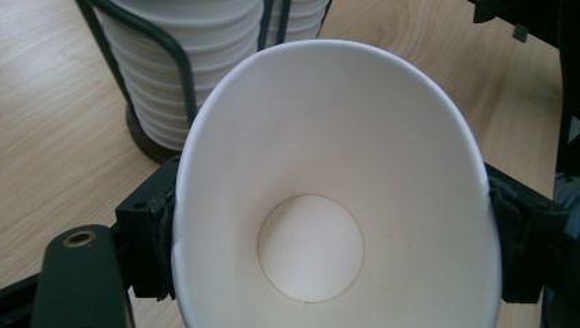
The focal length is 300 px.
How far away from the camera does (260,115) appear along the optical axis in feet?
0.31

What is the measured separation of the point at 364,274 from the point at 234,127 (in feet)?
0.30

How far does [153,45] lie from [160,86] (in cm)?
2.9

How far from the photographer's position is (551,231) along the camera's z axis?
0.06 metres

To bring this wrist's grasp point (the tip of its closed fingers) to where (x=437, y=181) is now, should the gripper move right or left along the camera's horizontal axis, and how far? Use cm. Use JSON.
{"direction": "right", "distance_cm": 3.4}

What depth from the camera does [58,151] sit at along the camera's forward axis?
8.65 inches

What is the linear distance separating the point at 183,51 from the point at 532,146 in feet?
1.25

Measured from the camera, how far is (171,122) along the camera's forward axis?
0.635 ft

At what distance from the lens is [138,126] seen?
0.763 feet

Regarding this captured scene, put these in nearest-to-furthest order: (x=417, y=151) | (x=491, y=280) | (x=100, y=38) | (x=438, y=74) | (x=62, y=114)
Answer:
(x=491, y=280), (x=417, y=151), (x=100, y=38), (x=62, y=114), (x=438, y=74)

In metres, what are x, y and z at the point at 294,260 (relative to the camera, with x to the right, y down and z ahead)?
(0.002, 0.049, 0.152)

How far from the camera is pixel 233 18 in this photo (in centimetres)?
14.2

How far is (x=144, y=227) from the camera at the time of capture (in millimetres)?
65

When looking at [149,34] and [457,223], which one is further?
[149,34]

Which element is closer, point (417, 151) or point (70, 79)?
point (417, 151)

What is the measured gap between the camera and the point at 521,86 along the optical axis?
1.278 feet

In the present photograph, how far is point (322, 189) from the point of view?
0.507 ft

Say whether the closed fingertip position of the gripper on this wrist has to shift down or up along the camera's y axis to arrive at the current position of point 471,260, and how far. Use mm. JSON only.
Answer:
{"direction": "down", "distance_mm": 17}

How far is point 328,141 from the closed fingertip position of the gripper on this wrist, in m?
0.02

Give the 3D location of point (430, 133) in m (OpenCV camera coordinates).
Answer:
(0.041, -0.009, 0.087)

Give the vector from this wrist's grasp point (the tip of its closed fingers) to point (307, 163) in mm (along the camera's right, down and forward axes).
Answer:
(-2, -8, 21)

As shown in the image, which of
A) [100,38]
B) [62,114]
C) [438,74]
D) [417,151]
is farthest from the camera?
[438,74]

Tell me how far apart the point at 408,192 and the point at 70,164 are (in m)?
0.23

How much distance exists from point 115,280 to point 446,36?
486 millimetres

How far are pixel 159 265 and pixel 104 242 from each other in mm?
13

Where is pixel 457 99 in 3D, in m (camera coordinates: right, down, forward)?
(0.198, -0.077, 0.349)

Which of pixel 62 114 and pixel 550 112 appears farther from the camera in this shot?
pixel 550 112
